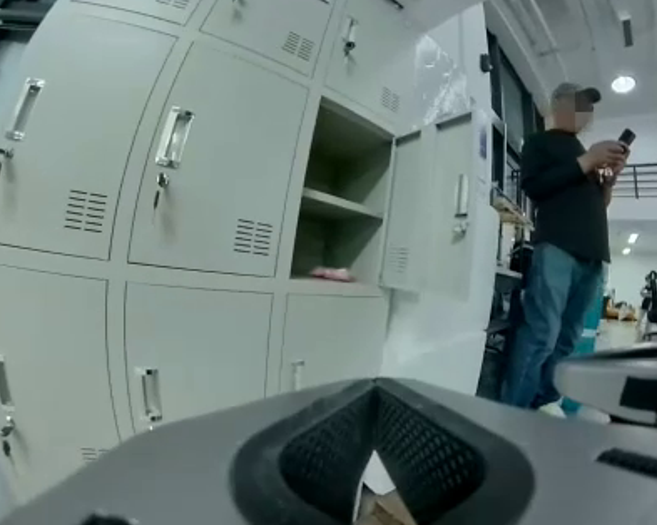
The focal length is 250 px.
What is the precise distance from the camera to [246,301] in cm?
47.2

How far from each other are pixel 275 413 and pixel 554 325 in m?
1.095

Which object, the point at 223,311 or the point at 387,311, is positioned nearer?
the point at 223,311

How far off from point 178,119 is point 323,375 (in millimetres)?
596

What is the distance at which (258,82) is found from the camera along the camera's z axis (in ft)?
1.458

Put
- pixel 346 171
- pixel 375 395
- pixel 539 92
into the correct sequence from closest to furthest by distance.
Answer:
pixel 375 395 < pixel 346 171 < pixel 539 92

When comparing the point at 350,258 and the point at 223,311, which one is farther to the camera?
the point at 350,258

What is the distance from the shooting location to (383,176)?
733 mm

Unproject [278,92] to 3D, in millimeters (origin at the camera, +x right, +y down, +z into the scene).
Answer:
(-114, -349, 468)

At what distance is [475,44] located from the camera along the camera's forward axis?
5.414ft

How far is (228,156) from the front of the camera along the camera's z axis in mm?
436

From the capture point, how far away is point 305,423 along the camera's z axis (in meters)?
0.074

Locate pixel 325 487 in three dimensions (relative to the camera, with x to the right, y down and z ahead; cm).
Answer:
(-0.4, 8.1, 7.4)

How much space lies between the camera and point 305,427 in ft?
0.236

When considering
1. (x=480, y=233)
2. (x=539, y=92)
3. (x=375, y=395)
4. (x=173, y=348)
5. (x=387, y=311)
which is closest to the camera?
(x=375, y=395)

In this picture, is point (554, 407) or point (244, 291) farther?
point (554, 407)

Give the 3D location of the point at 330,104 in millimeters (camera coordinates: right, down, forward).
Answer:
(-6, -372, 540)

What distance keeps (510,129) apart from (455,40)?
2098 millimetres

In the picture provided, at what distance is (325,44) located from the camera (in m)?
0.504

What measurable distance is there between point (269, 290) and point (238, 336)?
0.107m

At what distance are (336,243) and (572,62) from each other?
5785mm

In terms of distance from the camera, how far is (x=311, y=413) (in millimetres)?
80

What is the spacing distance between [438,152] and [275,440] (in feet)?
2.012
